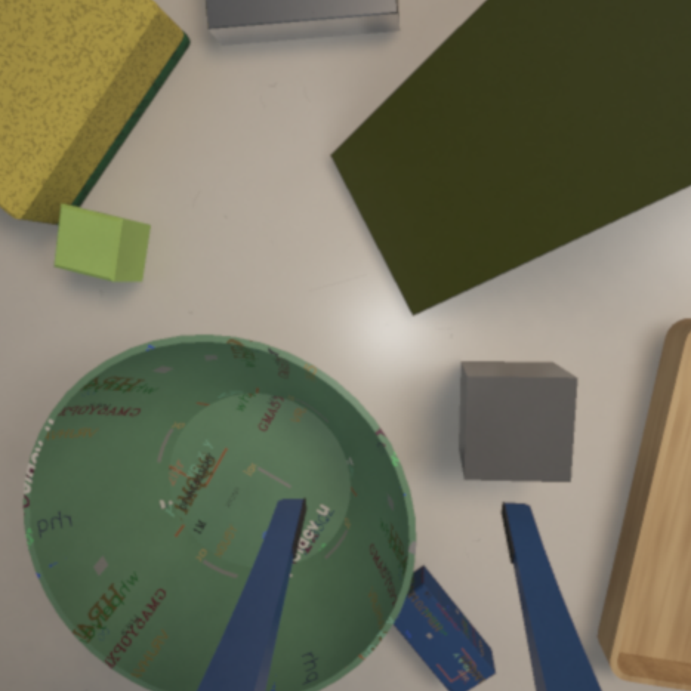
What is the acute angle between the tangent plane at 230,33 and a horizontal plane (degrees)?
88

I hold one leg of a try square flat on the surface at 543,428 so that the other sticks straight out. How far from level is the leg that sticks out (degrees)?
90

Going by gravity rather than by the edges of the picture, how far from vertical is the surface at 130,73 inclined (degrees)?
0

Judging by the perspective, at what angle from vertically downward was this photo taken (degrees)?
11

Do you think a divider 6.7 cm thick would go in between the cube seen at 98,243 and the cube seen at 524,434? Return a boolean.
True

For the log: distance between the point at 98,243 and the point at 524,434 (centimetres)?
18.6

